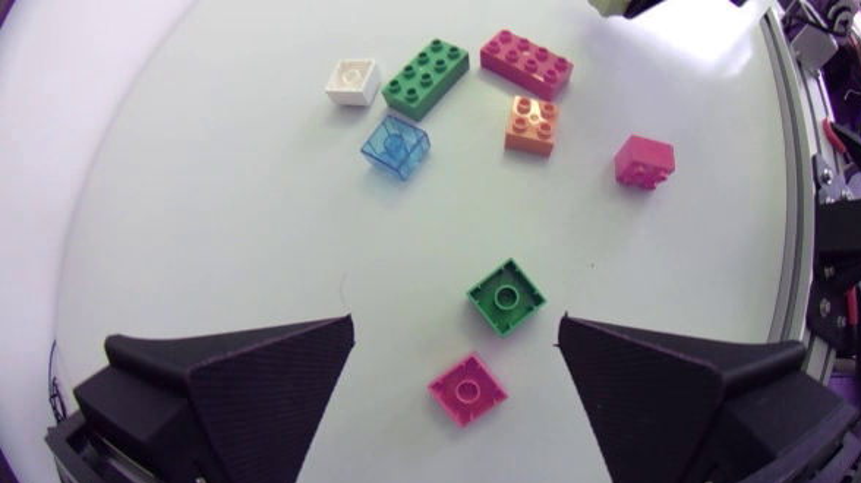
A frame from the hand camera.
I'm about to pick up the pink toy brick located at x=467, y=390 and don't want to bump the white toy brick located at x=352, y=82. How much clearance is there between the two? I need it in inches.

7

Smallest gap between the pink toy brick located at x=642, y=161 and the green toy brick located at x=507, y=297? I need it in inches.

4

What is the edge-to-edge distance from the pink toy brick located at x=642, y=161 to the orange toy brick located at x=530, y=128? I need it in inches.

2

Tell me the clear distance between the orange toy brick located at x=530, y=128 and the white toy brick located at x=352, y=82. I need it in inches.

4

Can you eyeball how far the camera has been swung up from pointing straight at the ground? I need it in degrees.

15

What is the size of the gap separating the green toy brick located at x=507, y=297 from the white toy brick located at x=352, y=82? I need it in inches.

6

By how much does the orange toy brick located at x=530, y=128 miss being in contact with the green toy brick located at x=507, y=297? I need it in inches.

3

